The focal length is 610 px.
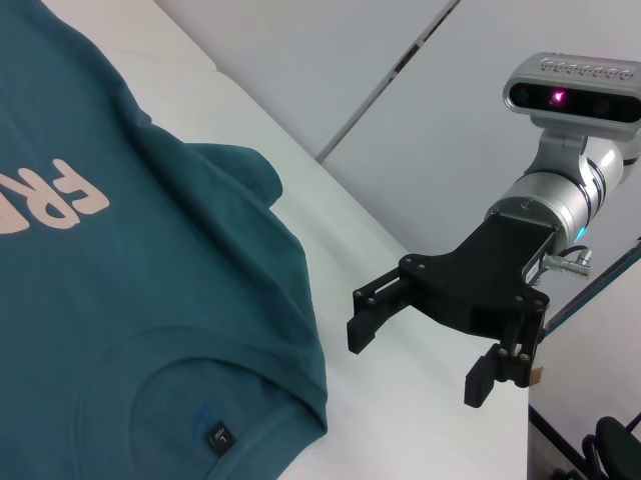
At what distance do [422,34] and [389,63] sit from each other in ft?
0.173

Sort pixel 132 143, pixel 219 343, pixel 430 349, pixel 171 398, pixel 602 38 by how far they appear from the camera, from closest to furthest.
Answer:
pixel 171 398, pixel 219 343, pixel 132 143, pixel 430 349, pixel 602 38

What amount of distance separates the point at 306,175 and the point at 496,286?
45.8 cm

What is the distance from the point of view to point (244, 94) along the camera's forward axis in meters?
0.843

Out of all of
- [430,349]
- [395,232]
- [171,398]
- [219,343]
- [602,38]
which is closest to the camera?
[171,398]

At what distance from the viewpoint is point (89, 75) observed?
21.02 inches

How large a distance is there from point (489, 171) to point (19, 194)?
57.9cm

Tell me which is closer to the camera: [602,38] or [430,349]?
[430,349]

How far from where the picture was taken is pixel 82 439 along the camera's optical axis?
0.881ft

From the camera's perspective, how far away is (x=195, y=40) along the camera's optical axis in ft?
2.839

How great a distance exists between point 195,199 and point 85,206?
0.097m

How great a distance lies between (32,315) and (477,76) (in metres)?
0.619

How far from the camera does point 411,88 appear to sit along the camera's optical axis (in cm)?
78.8

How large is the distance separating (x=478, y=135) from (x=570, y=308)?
0.261m

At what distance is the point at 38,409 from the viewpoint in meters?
0.265

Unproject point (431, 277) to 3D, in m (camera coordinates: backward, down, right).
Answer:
(-0.347, 0.019, 0.067)

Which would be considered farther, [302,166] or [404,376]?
[302,166]

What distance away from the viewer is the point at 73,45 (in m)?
0.547

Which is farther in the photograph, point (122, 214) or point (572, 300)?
point (572, 300)

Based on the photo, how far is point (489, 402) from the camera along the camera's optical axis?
2.017ft

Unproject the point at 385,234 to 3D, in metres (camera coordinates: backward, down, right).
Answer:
(-0.806, -0.012, 0.095)

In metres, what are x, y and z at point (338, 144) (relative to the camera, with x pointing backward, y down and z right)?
(-0.835, -0.136, 0.034)

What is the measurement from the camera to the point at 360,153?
828 mm
